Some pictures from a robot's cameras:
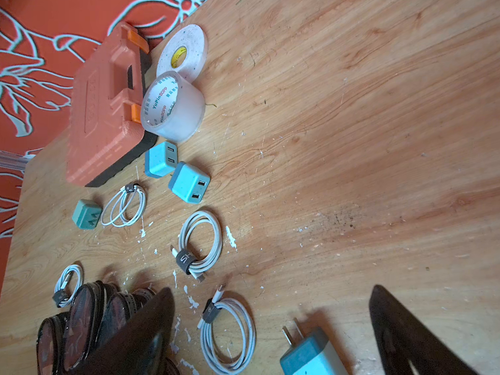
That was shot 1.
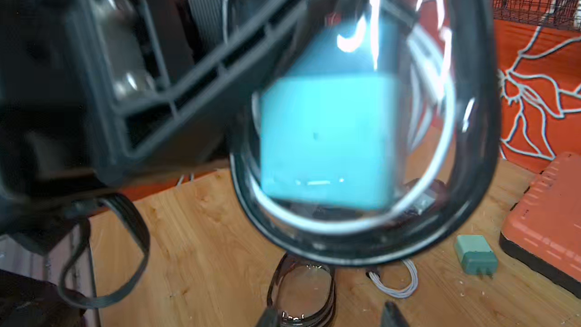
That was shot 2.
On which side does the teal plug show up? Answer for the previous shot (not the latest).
left
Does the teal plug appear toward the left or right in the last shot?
right
